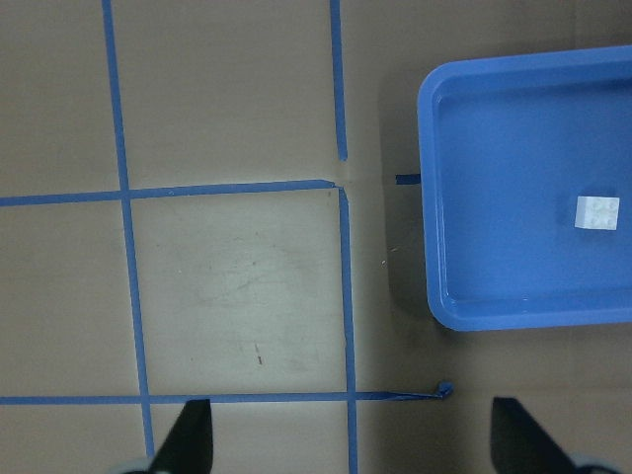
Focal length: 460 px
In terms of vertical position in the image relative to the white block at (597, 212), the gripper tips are further down.
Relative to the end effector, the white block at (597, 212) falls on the right.
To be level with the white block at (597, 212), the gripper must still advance 12 in.
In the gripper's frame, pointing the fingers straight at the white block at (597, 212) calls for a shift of 10 in right and 2 in up.
